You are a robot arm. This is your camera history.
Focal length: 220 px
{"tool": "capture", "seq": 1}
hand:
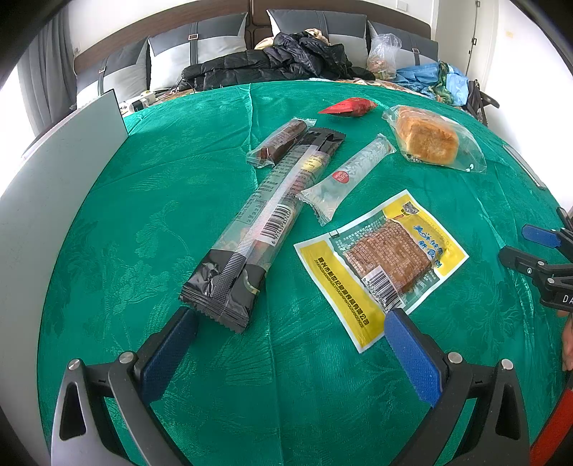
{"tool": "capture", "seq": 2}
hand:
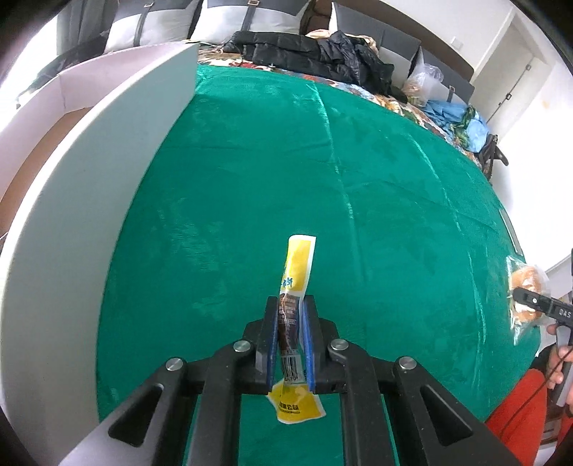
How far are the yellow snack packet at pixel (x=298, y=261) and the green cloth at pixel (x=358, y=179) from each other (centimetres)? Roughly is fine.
19 cm
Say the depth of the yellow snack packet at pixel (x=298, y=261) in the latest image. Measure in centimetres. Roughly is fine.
11 cm
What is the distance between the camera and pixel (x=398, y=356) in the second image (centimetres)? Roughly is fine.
16 cm
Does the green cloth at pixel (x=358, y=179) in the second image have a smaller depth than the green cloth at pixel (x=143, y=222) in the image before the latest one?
no
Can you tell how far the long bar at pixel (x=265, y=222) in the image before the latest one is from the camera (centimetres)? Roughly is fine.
13 cm
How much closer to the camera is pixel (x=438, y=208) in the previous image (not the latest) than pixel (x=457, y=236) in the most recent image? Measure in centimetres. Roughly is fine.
11 cm
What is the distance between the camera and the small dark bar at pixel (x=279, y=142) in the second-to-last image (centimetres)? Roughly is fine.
19 cm
